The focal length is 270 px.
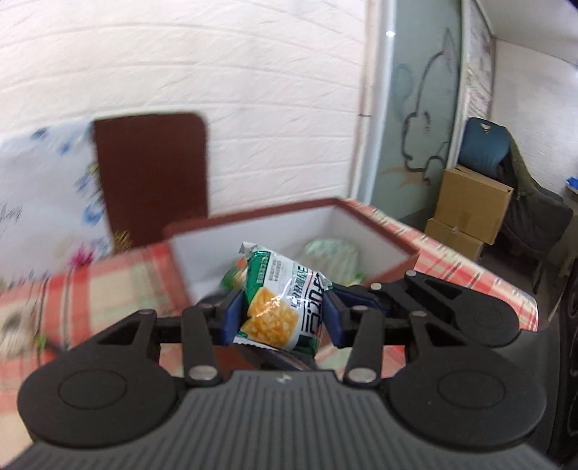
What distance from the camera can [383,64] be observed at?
0.64m

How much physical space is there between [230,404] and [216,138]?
1.643ft

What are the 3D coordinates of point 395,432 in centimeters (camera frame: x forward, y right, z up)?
(4.0, 2.3, -4.0)

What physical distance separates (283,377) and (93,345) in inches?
2.27

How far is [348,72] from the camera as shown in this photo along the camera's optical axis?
61.9 centimetres

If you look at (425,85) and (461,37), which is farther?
(461,37)

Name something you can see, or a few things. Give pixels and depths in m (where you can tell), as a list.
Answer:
- blue chair (483, 145): 1.122 m
- brown box (253, 215): 0.369 m
- green cracker packet (280, 307): 0.126 m
- floral plastic cover (36, 188)
- red plaid cloth (72, 288): 0.315 m

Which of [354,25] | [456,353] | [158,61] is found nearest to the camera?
[456,353]

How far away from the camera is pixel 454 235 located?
111.9 cm

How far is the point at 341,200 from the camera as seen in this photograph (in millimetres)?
428

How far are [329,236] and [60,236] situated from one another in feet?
1.53

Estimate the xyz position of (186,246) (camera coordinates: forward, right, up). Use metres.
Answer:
(0.334, -0.122, -0.017)

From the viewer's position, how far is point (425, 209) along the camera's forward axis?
1.29 metres

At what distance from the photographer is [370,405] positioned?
0.161ft

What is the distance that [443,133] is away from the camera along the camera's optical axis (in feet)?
3.69

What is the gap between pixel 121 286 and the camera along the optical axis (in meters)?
0.34

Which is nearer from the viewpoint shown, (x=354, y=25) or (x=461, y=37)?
(x=354, y=25)

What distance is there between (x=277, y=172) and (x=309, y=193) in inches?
5.31
